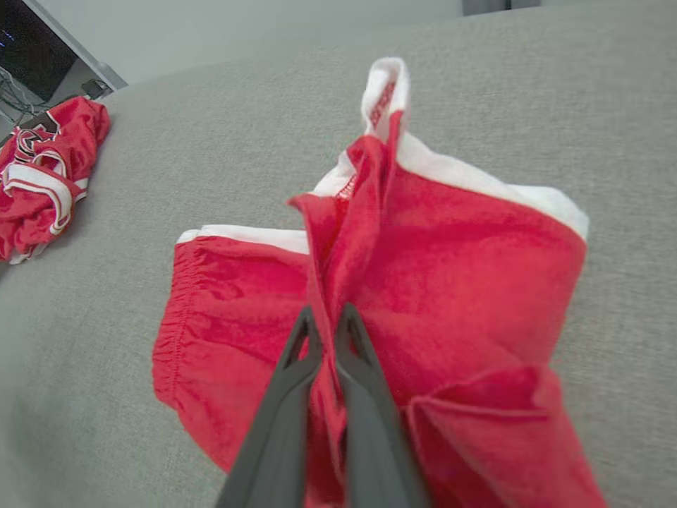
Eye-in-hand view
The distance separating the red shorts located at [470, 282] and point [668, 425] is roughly 3.6 in.
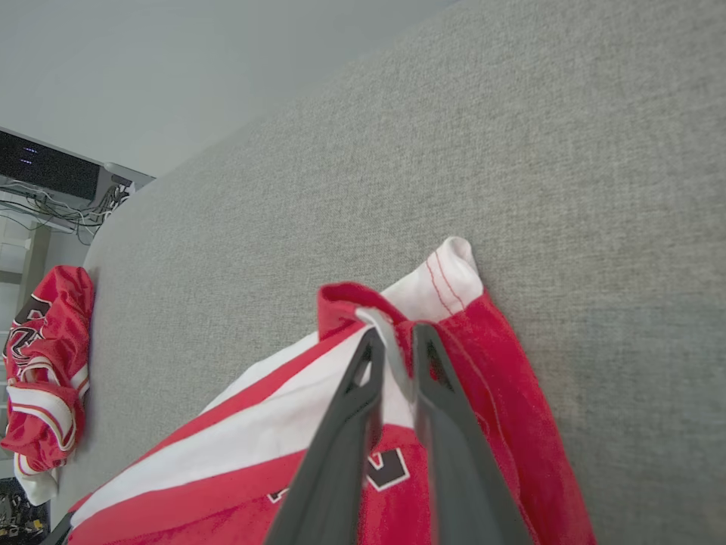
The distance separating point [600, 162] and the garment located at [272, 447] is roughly 6.4 in.
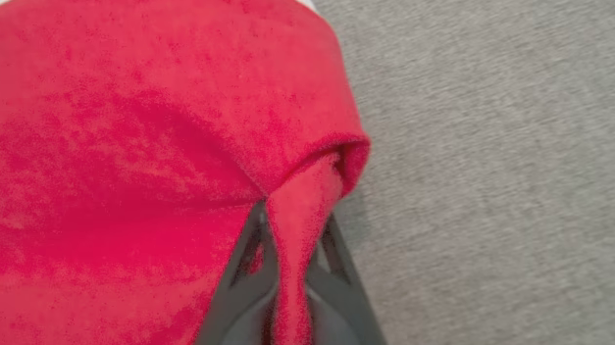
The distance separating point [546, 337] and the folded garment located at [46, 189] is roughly 5.5 in.
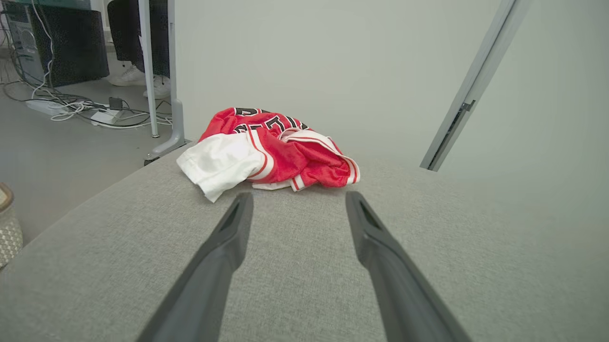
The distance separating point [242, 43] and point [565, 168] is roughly 45.1 in.
